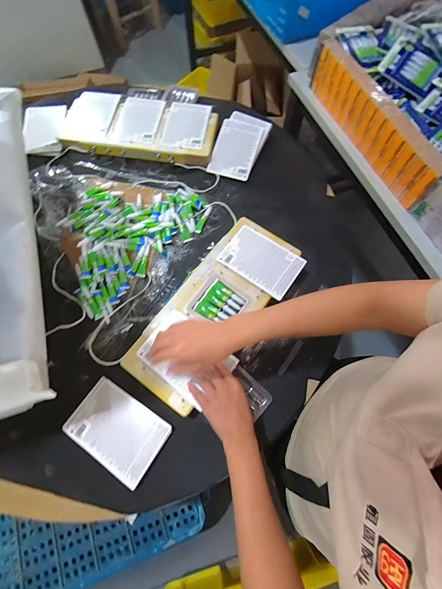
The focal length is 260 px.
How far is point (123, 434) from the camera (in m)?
0.493
